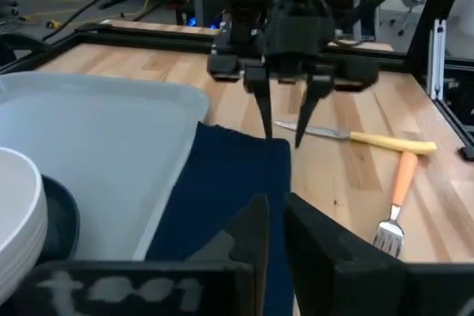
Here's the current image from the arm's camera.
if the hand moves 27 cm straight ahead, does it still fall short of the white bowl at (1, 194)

nope

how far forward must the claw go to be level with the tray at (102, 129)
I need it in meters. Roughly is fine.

0.29 m ahead.

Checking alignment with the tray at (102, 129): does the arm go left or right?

Easy: left.

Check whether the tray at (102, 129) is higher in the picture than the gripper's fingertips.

Yep.

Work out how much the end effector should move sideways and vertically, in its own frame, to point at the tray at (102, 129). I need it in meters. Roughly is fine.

The sideways and vertical offset from the gripper's axis to the tray at (102, 129) is 0.21 m left and 0.05 m down.

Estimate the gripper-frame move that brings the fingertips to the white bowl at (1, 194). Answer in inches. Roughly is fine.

Move 8 in left, 2 in down and 4 in forward.

